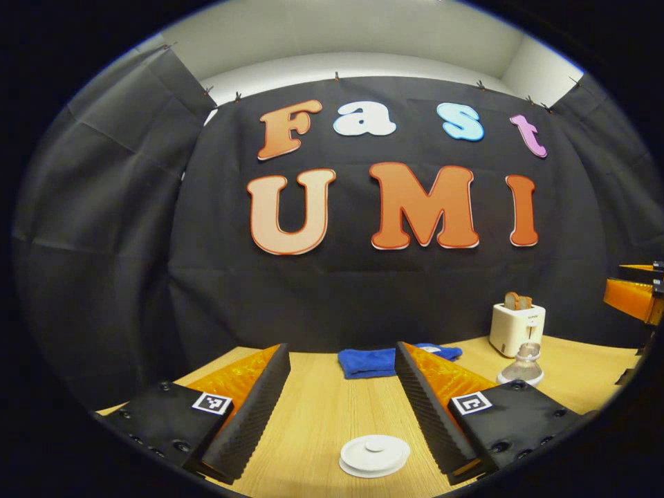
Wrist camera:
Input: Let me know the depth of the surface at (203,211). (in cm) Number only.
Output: 69.2
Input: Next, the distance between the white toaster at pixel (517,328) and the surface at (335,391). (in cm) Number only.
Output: 49.8
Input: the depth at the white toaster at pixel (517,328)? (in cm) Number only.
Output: 39.0
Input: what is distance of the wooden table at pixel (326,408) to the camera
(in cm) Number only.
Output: 33.4
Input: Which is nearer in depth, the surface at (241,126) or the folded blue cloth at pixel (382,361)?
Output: folded blue cloth at pixel (382,361)
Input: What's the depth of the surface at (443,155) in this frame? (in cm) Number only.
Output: 62.7
